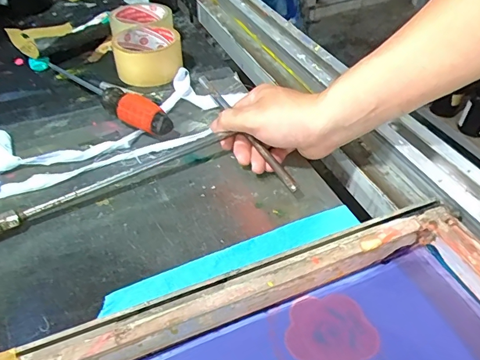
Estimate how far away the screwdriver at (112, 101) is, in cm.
52.1
